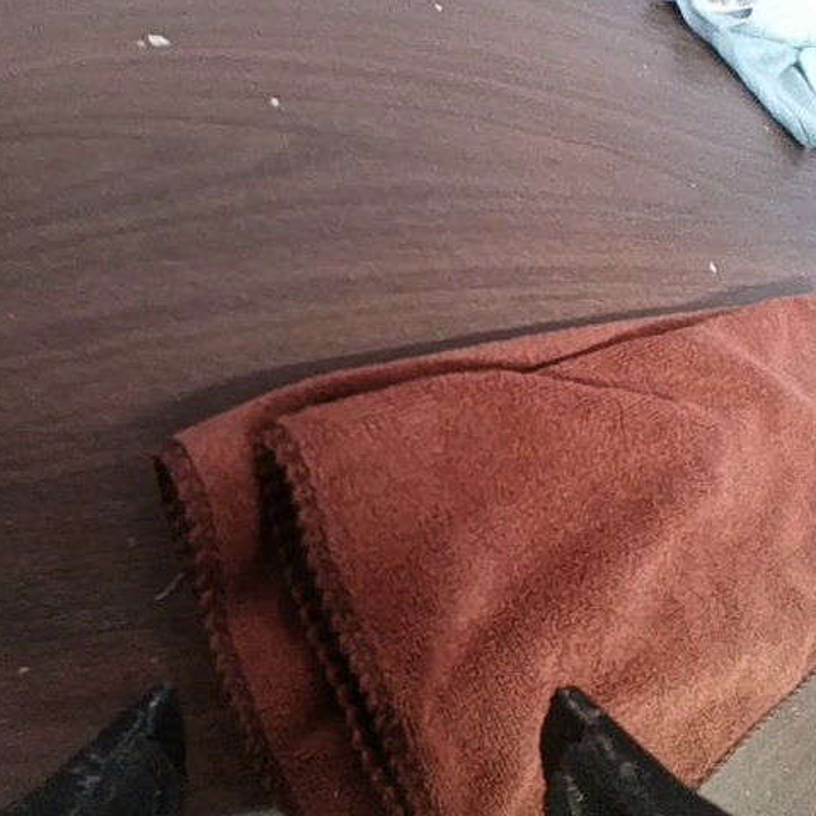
[INFO] forward gap from the gripper tips along the tool axis to the cloth seen at (629,513): 2.4 inches
[INFO] shift to point the jaws at the cloth seen at (629,513): Right: 2.9 inches, up: 0.2 inches
